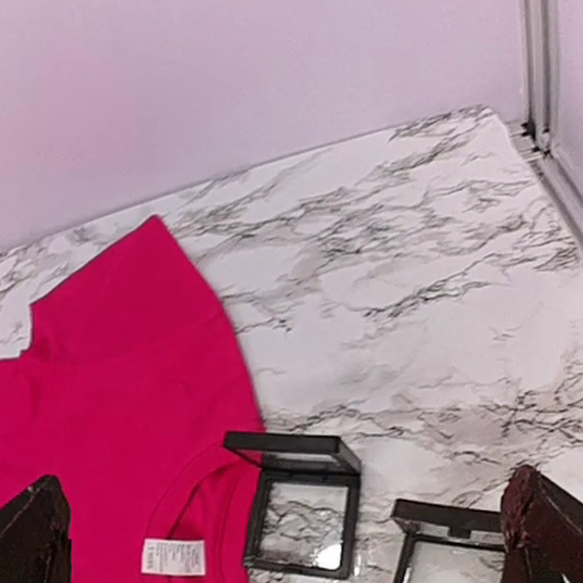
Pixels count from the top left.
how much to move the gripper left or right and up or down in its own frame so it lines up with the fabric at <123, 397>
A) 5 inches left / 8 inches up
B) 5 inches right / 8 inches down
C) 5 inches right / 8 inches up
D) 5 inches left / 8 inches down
D
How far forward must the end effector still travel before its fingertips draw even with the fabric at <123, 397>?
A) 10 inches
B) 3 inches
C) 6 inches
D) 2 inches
A
